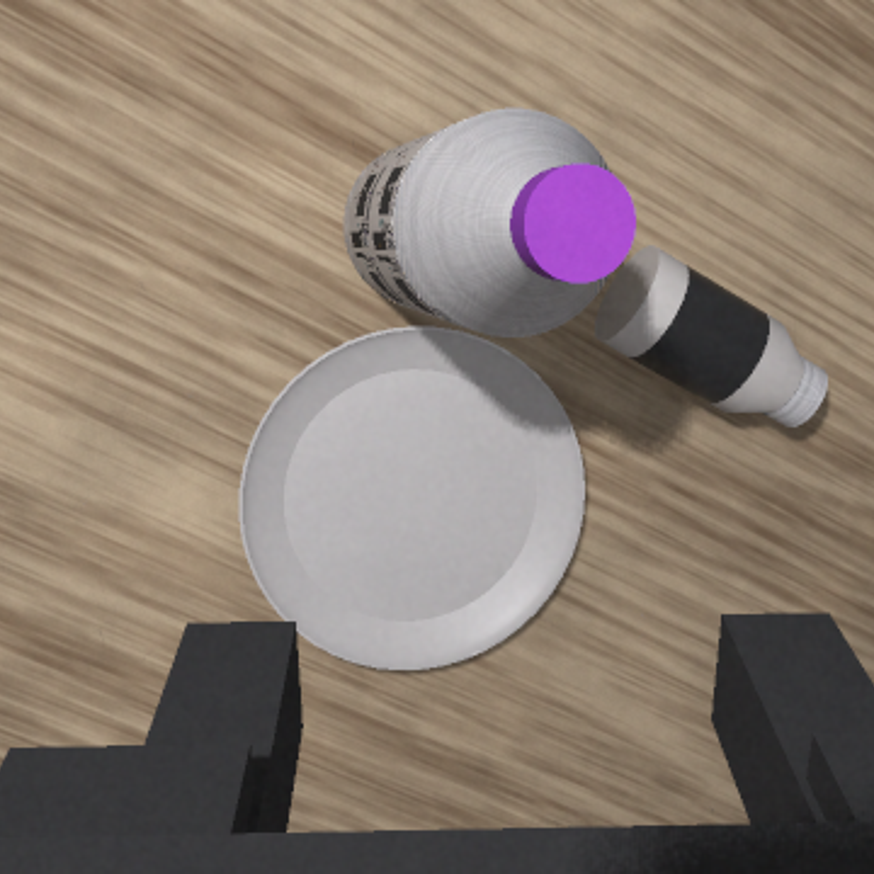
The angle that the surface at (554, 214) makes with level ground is 0 deg.
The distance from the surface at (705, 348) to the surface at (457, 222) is 18 centimetres.
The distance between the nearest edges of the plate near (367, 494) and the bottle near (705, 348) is 3 centimetres.
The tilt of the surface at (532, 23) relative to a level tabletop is 0 deg.
